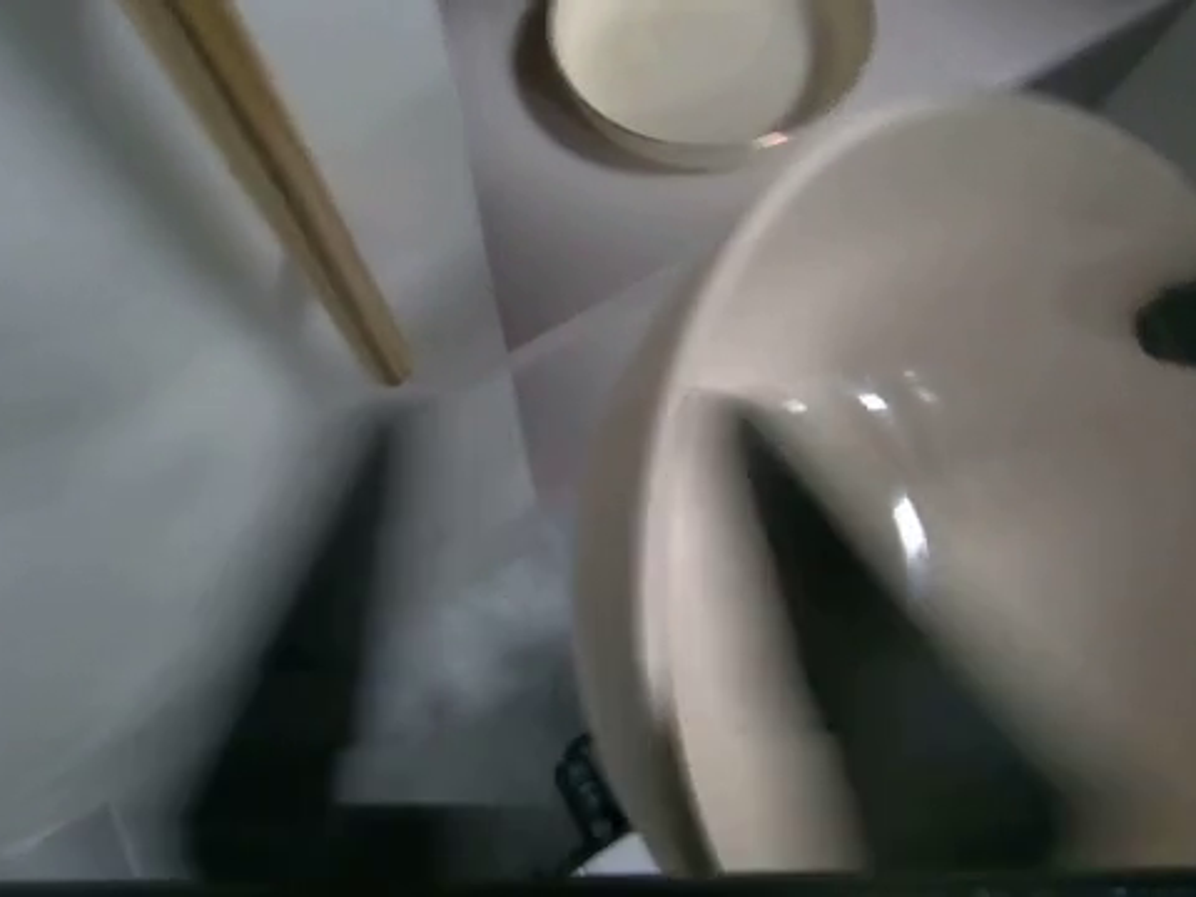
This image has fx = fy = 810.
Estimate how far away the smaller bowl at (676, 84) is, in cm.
37.9
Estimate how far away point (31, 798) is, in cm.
49.2
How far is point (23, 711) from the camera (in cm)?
34.7
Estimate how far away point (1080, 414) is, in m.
0.133
